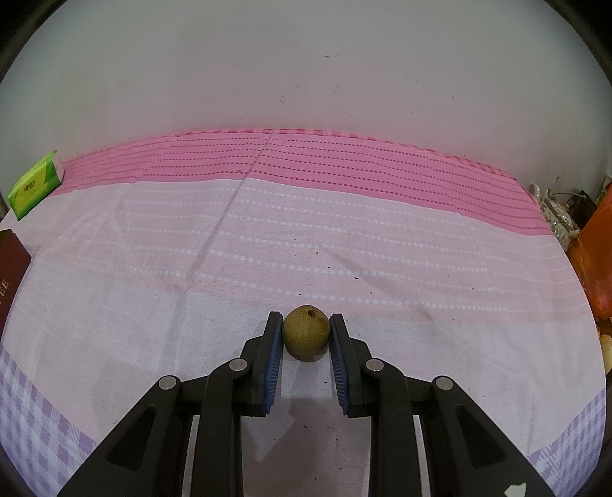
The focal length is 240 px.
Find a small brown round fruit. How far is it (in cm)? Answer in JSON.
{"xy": [305, 325], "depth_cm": 10.7}
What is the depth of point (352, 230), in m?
0.180
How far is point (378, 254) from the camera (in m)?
0.165
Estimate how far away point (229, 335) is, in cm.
11.8
